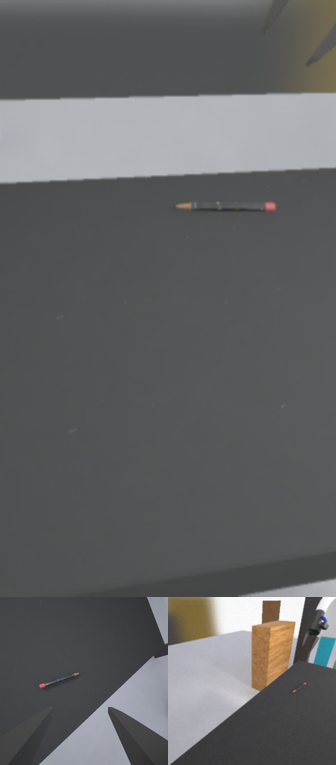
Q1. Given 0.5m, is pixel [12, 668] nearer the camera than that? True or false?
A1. True

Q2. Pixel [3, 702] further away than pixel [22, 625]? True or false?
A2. False

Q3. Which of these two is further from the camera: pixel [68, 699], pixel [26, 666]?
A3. Pixel [68, 699]

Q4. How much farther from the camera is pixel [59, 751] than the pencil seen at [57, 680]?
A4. ~0.722m

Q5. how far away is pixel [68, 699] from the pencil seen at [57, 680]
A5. ~0.068m

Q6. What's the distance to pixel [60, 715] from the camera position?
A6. ~0.301m

